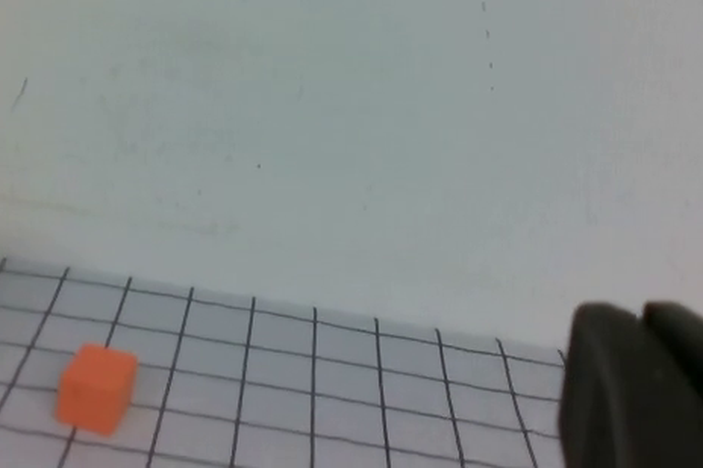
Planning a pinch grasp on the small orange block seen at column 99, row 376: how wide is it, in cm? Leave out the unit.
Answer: 4.3
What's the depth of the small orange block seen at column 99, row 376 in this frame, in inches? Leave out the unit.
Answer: 20.4
